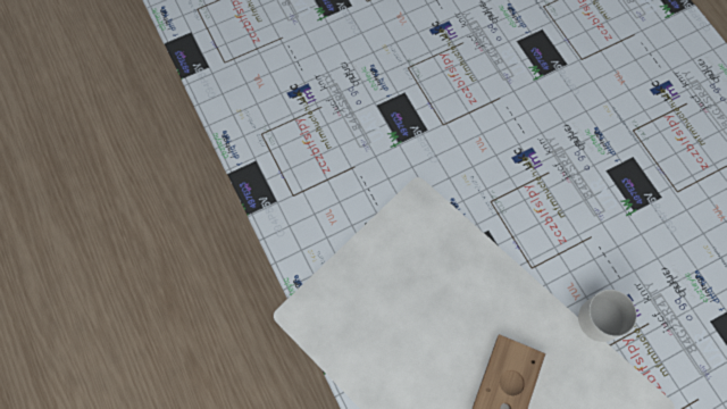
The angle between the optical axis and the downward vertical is 20°.
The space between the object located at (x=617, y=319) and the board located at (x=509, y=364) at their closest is 62 mm.
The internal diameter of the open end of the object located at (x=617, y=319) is 57 mm.
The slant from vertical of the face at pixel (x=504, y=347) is 90°.
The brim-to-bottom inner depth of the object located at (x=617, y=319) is 44 mm.
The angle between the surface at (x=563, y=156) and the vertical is 90°.
